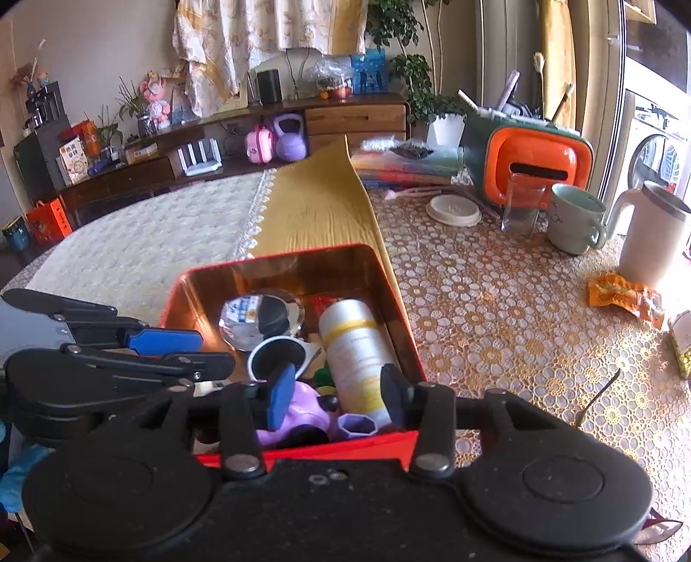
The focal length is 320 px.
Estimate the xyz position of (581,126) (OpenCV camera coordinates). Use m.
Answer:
(1.103, -0.763, 0.998)

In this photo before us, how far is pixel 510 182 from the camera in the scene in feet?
1.19

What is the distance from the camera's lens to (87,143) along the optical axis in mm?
1672

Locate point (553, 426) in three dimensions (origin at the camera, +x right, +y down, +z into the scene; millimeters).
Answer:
(55, 34, 64)

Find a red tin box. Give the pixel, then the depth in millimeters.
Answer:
(277, 264), 288 millimeters

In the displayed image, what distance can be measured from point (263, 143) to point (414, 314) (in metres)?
1.58

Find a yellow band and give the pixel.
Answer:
(348,327)

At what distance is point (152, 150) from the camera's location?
5.302 feet

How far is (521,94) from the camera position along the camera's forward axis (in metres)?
1.14

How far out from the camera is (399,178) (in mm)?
504

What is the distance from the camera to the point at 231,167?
1.69 metres

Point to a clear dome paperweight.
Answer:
(255, 320)

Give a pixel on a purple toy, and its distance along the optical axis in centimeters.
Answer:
[302,415], 16.6 centimeters

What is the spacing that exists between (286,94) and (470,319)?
1.88 meters

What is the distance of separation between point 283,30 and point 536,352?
71.84 inches

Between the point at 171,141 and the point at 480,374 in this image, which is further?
the point at 171,141

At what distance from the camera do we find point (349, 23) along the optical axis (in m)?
1.24

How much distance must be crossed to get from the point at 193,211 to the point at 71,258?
0.28 metres

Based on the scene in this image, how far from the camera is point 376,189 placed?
515 mm

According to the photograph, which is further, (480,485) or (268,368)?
(268,368)
